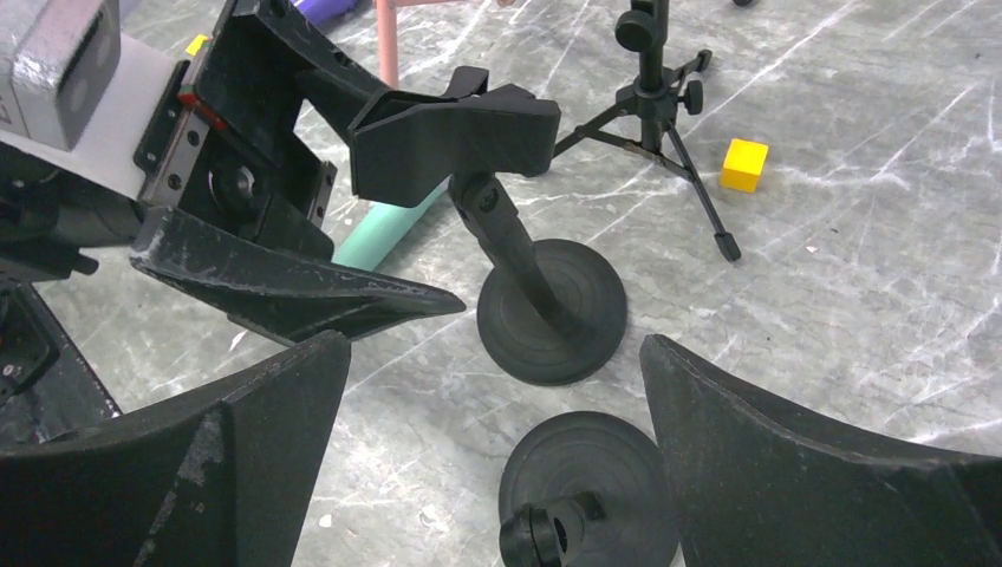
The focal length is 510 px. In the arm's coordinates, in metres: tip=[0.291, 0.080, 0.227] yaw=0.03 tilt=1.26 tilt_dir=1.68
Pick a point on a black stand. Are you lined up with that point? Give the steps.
Black stand: at (649, 100)
Going straight down, the gripper lands at: (582, 424)
Gap right in the picture ~ 0.062 m
Gap up in the picture ~ 0.189 m
Picture right, in the arm's axes = (cos(yaw), sin(yaw)) = (cos(0.03), sin(0.03)) = (1.000, 0.030)
Picture up, in the arm's axes = (-sin(yaw), cos(yaw)) = (-0.030, 1.000)
Move = gap right * picture right + gap up * picture up = 0.062 * (1.000, 0.030) + 0.189 * (-0.030, 1.000) = (0.056, 0.191) m
Goal = tip + move = (0.291, 0.080) + (0.056, 0.191) = (0.347, 0.271) m
Distance to move = sqrt(0.056**2 + 0.191**2) = 0.199 m
Lined up (within 0.02 m)? 0.199 >= 0.02, so no
